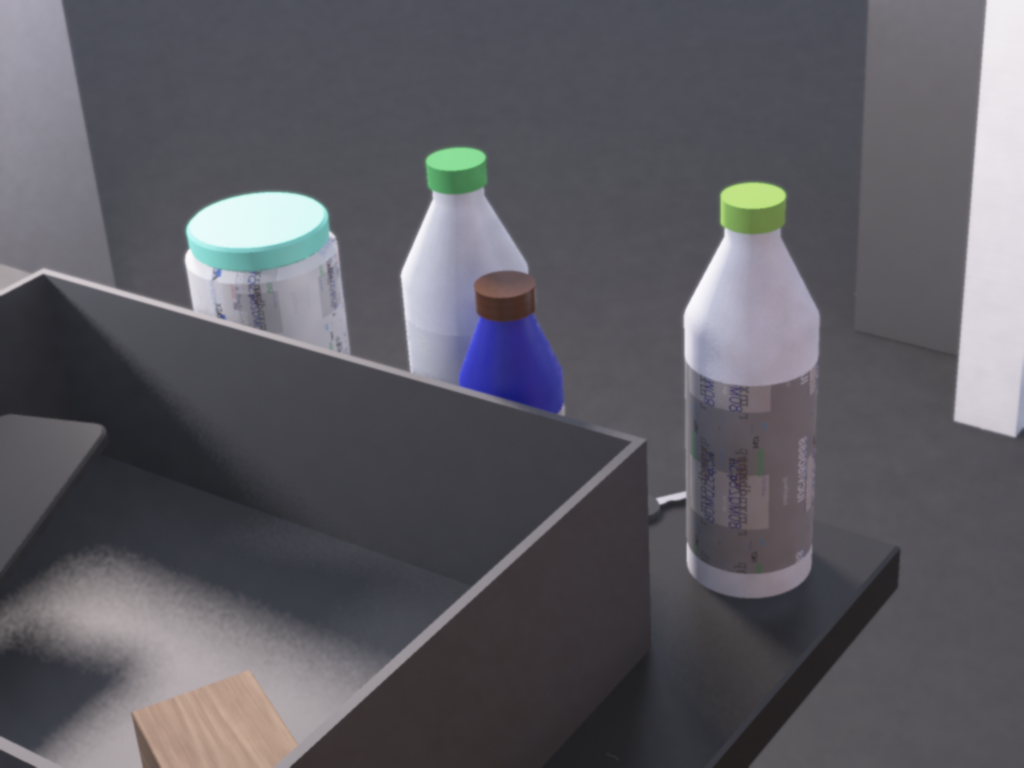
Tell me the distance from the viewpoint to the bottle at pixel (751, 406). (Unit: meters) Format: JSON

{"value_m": 0.83}

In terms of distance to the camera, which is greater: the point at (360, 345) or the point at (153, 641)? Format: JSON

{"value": "point at (360, 345)"}

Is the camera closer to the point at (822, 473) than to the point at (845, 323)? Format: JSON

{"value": true}

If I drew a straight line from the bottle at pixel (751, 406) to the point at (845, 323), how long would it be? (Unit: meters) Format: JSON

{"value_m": 2.10}

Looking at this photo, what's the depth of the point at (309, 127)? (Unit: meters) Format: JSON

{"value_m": 3.82}

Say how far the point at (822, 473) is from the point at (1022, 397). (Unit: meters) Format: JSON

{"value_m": 0.32}

